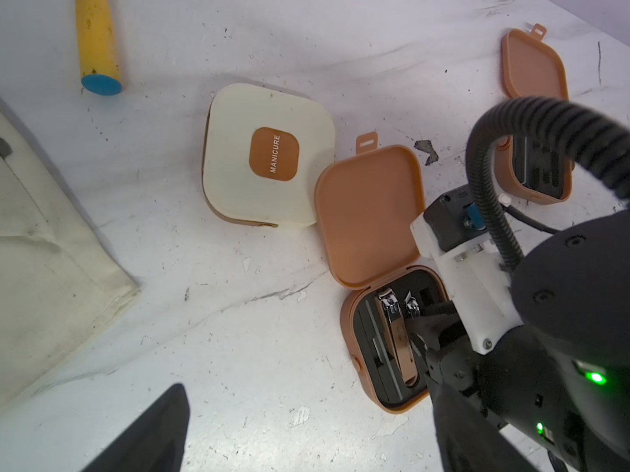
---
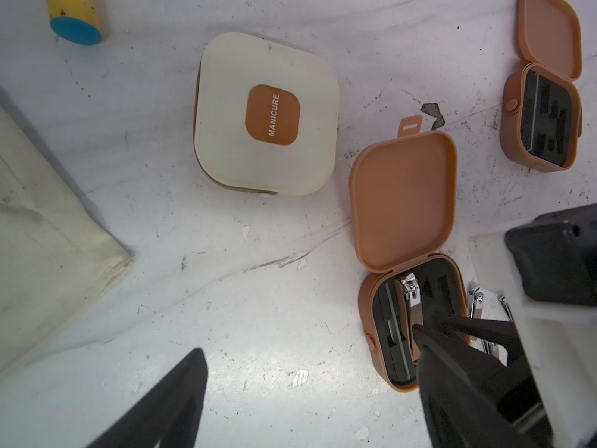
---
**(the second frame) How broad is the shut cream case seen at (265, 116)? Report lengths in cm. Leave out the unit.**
10.7

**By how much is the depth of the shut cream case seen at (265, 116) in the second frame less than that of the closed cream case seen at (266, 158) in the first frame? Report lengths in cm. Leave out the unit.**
5.0

